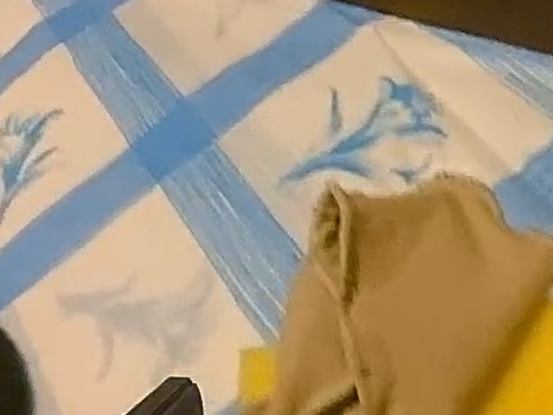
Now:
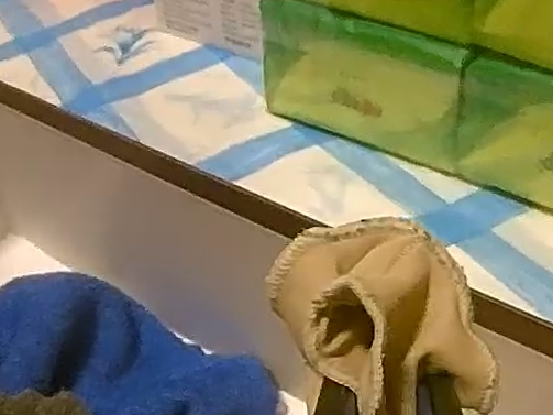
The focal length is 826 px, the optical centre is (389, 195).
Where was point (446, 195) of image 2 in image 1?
out of view
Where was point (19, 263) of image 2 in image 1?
out of view
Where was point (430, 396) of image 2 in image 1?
on the gripper
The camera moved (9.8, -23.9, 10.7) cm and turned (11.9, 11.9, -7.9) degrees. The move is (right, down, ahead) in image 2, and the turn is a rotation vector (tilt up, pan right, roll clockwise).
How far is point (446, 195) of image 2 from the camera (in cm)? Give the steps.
In image 1: out of view, so can't triangulate
Depth ~ 44.8 cm
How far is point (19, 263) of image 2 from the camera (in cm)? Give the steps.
In image 1: out of view, so can't triangulate
Depth ~ 41.0 cm
